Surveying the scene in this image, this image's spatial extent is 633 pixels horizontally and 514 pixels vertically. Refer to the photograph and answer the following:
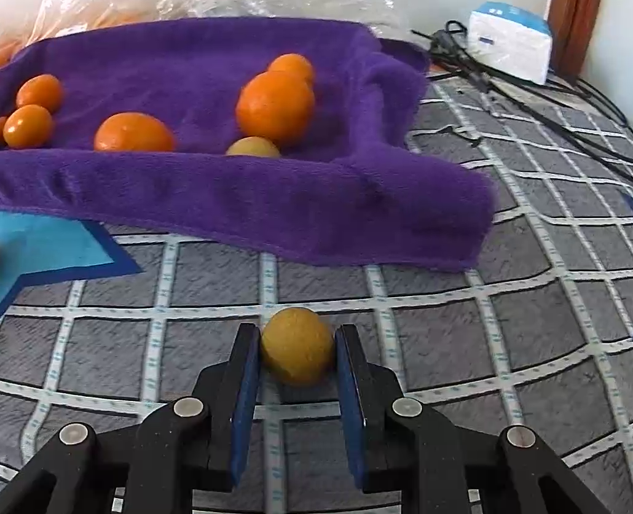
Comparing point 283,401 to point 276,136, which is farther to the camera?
point 276,136

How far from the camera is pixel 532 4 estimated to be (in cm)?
38.7

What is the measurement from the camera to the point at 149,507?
0.155 ft

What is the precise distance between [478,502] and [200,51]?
345mm

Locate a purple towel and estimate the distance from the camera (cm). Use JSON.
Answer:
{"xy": [198, 190], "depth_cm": 14.4}

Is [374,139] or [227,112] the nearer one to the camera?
[374,139]

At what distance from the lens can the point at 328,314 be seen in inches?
5.44

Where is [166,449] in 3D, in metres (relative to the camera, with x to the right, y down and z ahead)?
(-0.028, 0.037, 0.062)

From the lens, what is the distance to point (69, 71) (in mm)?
268

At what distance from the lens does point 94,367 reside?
118 mm

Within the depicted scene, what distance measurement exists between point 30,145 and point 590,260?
33.4 cm

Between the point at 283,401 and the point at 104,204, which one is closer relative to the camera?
the point at 283,401

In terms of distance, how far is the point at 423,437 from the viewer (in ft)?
0.223

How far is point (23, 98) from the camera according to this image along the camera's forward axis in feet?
0.664

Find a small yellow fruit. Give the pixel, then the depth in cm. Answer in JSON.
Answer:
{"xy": [297, 345], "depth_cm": 10.8}

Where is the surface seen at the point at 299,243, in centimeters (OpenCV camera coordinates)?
(-0.7, -0.5, 15.2)

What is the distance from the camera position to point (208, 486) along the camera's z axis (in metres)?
0.064

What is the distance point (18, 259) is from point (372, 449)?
0.180m

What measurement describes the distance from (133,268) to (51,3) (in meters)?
0.400
